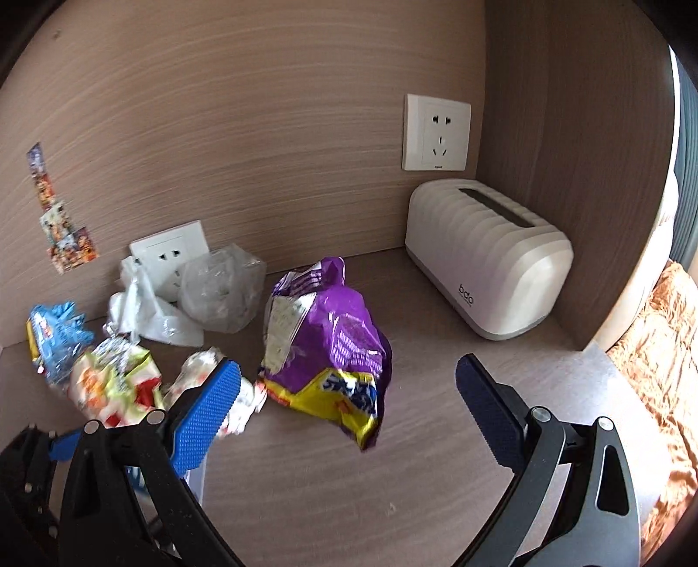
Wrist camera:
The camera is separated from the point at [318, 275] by 16.6 cm.
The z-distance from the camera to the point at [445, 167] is 27.2 cm.
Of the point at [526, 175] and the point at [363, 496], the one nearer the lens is the point at [363, 496].
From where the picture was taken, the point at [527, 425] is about 6.1 cm away.
